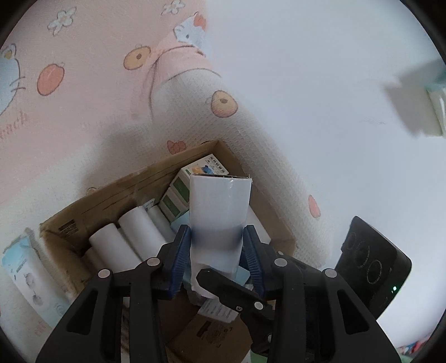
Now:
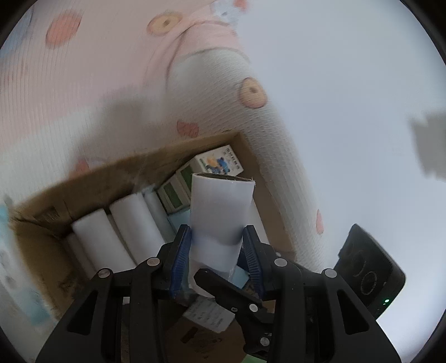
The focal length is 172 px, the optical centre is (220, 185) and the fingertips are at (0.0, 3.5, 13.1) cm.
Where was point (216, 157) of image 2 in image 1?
[200, 165]
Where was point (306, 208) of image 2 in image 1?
[296, 195]
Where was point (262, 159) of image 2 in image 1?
[243, 159]
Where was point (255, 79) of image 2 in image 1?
[223, 90]
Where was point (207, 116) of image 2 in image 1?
[190, 133]
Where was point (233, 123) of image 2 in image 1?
[212, 134]
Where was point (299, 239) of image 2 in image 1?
[295, 225]
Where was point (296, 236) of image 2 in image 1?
[291, 222]
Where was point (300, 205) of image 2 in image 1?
[288, 193]
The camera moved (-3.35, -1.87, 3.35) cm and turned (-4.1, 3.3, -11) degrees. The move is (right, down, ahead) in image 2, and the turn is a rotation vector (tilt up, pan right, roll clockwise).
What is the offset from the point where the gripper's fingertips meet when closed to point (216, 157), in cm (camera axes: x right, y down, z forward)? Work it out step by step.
Same point in image 1: (200, 165)
Lens distortion: small
Corrected for the turn = (200, 165) rotated by (4.1, -3.3, 11) degrees = (195, 148)
Parallax in x = 195 - 216 = -21 px
Pixels from centre = 195 - 220 = -25 px
Depth = (focal length × move right - pixels from centre × move ahead) / parallax = (172 × (-3.35) - (-25) × 3.35) / (-21) = (-576.2 - (-83.75)) / (-21) = -492.45 / (-21) = 23.4 cm
Right of the camera = (x - centre x) × depth / focal length = (216 - 220) × 23.4 / 172 = -0.5 cm
Down from the camera = (y - centre y) × depth / focal length = (157 - 185) × 23.4 / 172 = -3.8 cm
From the fingertips = (right, down, depth) - fingertips = (-0.5, -3.8, 23.4) - (0.0, 3.5, 13.1) = (-0.5, -7.3, 10.3) cm
Between the fingers? no
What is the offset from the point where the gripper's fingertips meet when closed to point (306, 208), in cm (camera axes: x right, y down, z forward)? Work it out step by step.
Same point in image 1: (296, 195)
Lens distortion: too large to triangulate
Depth ≈ 27.3 cm
Right of the camera ≈ 15.1 cm
Down from the camera ≈ 4.0 cm
From the fingertips = (right, down, depth) - fingertips = (15.1, 4.0, 27.3) - (0.0, 3.5, 13.1) = (15.1, 0.5, 14.2) cm
Between the fingers? no
